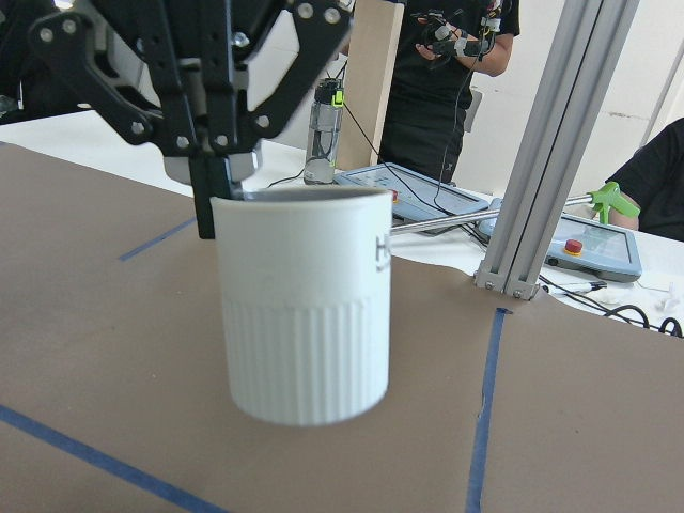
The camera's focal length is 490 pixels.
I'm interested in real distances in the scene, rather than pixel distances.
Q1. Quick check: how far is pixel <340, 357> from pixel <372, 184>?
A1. around 93cm

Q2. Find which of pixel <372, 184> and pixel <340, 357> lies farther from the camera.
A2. pixel <372, 184>

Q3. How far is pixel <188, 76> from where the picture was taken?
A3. around 20cm

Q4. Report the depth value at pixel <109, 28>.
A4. around 20cm

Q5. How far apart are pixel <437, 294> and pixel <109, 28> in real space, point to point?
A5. around 44cm

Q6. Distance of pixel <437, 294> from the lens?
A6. around 57cm

